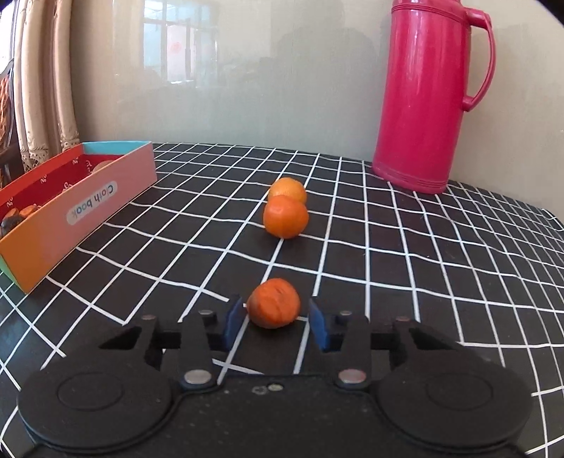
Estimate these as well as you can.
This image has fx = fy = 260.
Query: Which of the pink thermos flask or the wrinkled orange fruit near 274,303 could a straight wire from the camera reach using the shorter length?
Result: The wrinkled orange fruit.
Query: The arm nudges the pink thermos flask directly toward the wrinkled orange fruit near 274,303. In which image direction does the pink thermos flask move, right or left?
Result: Left.
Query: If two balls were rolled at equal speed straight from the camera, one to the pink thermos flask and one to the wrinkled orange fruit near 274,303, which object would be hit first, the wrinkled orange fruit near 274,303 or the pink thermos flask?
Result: The wrinkled orange fruit.
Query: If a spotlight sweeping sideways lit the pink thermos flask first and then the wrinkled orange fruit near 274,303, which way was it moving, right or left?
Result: Left.
